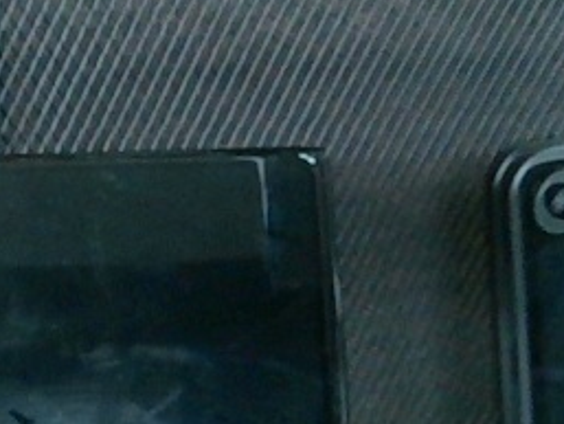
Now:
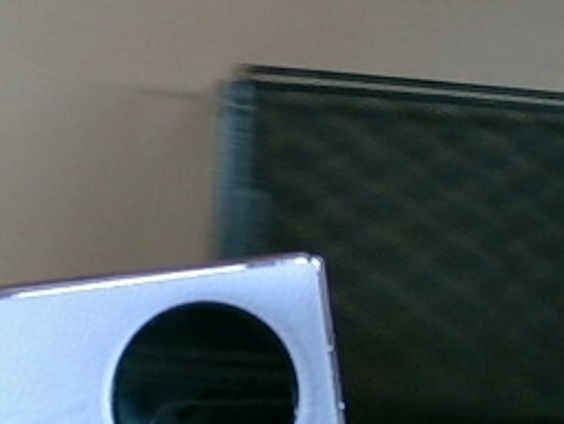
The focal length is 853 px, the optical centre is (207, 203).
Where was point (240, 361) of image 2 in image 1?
moved
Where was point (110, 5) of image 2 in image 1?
out of view
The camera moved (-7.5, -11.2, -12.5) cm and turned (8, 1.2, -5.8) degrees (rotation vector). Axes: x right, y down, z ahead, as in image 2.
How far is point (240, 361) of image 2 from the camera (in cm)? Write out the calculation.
Same point in image 1: it moved, so can't triangulate
Depth by eye ≈ 15.0 cm
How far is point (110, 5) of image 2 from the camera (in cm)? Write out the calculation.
Same point in image 1: out of view, so can't triangulate
Depth by eye ≈ 41.2 cm
